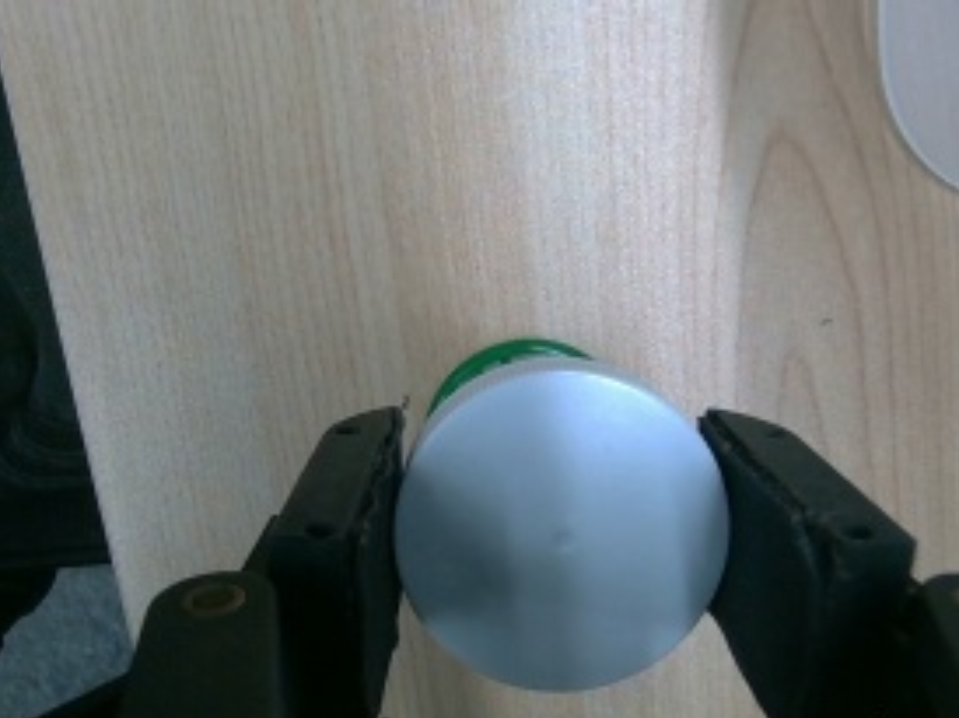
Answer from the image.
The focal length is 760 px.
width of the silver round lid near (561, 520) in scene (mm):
37
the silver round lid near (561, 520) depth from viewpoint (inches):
3
